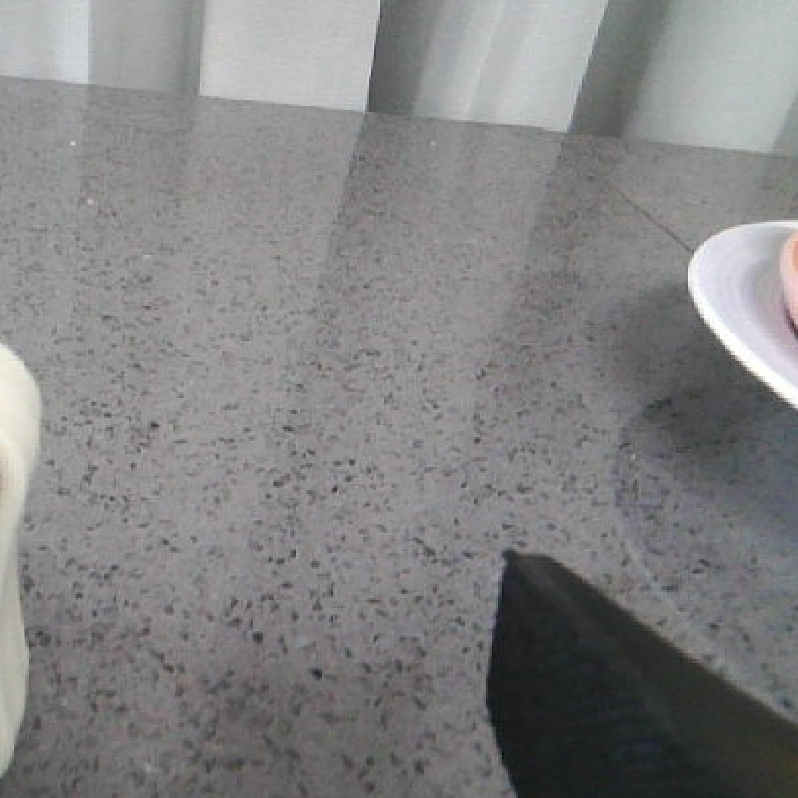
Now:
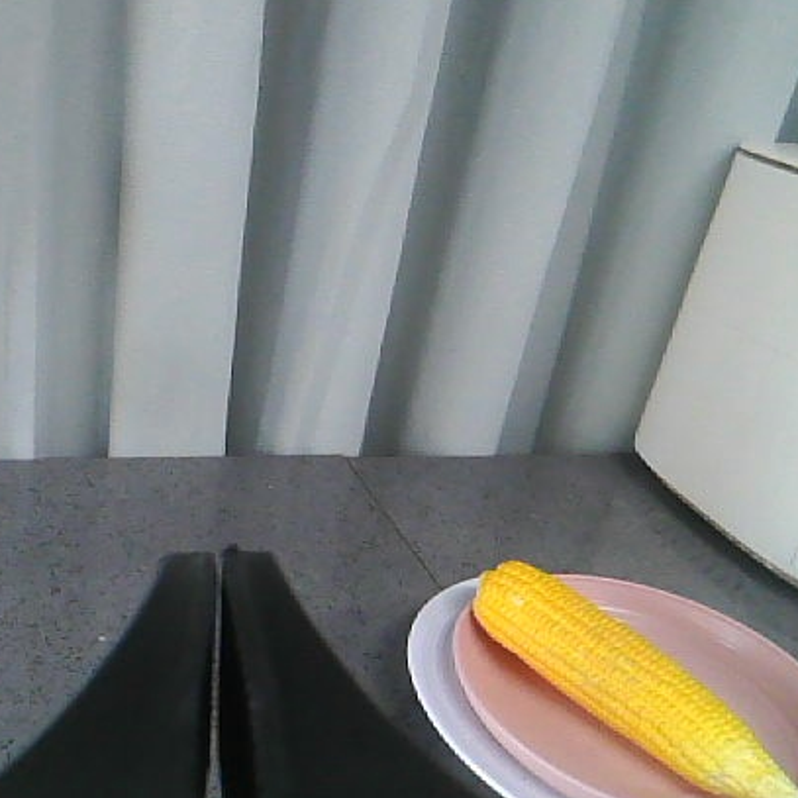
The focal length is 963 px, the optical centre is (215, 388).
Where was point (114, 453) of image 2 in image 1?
[205, 93]
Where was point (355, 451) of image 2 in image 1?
[561, 128]
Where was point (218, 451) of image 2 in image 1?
[356, 107]
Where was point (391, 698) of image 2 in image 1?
[638, 378]
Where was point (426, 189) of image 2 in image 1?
out of view
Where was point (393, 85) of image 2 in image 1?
out of view
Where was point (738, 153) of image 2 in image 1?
out of view
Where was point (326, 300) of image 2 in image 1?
out of view
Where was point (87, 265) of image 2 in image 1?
out of view
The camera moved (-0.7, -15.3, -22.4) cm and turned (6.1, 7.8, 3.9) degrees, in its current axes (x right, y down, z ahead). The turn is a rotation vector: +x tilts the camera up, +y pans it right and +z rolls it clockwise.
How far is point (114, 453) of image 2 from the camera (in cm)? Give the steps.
In image 1: (205, 93)
Lens distortion: small
Corrected for the turn = (205, 93) rotated by (-6.1, -7.8, -3.9) degrees = (58, 205)
Parallax in y = 205 − 453 = -248 px
Pixels from centre = 205 − 388 = -183 px
Depth = (focal length × move down − pixels from centre × move ahead) ÷ parallax = (963 × (-15.3) − (-183) × (-22.4)) ÷ (-248) = (-14733.9 − 4099.2) ÷ (-248) = -18833.1 ÷ (-248) = 75.9 cm
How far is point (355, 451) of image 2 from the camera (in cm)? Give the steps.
In image 1: (561, 128)
Lens distortion: small
Corrected for the turn = (561, 128) rotated by (-6.1, -7.8, -3.9) degrees = (399, 226)
Parallax in y = 226 − 451 = -225 px
Pixels from centre = 226 − 388 = -162 px
Depth = (focal length × move down − pixels from centre × move ahead) ÷ parallax = (963 × (-15.3) − (-162) × (-22.4)) ÷ (-225) = (-14733.9 − 3628.8) ÷ (-225) = -18362.7 ÷ (-225) = 81.6 cm
